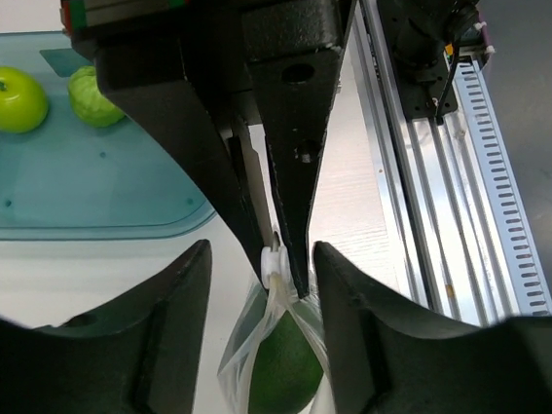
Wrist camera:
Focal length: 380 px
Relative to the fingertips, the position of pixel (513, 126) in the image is higher.
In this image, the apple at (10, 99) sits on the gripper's left.
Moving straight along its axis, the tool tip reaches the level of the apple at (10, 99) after 298 millimeters.
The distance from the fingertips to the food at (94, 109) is 382 millimeters.
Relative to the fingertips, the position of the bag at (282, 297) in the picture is lower.
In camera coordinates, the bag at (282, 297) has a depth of 147 millimeters.
